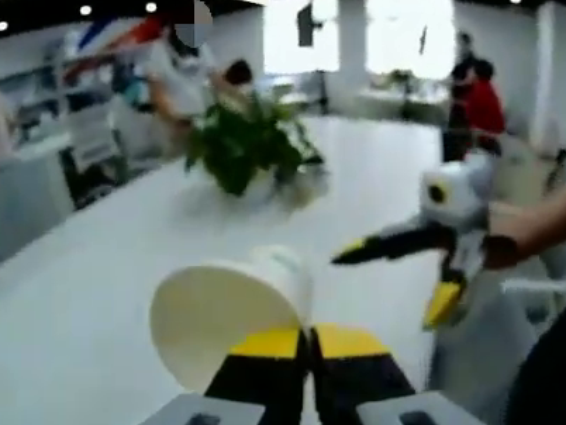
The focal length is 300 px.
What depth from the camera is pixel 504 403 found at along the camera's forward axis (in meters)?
0.236

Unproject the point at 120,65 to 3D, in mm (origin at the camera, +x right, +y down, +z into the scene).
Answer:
(-2909, -2519, 4243)

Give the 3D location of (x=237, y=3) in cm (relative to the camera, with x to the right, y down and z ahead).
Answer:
(-98.3, -415.1, 489.5)

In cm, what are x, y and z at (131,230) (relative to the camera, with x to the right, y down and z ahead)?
(-47.1, 5.9, 84.8)

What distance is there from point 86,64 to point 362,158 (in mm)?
4955

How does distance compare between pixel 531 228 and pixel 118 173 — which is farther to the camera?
pixel 118 173

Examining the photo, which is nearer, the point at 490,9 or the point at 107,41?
the point at 490,9

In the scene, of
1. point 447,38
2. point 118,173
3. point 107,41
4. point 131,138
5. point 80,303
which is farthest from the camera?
point 107,41

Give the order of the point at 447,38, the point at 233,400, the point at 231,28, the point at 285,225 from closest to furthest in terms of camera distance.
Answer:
the point at 233,400
the point at 285,225
the point at 447,38
the point at 231,28

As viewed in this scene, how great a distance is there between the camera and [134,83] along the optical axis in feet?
12.907

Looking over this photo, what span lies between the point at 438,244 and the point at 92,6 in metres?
5.859

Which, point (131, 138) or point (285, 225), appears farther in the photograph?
point (131, 138)

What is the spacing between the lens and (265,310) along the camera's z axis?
10.2 centimetres

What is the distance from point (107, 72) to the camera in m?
4.103

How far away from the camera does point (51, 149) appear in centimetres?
210.3

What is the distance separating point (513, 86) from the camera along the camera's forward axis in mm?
3412

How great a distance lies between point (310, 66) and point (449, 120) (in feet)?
9.750

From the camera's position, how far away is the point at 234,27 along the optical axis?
5.150 m

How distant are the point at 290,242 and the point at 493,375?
554mm

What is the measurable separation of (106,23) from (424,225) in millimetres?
5907

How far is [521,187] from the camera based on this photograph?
239.8 centimetres

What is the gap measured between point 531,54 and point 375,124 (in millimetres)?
4010

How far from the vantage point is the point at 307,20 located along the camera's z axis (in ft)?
6.132
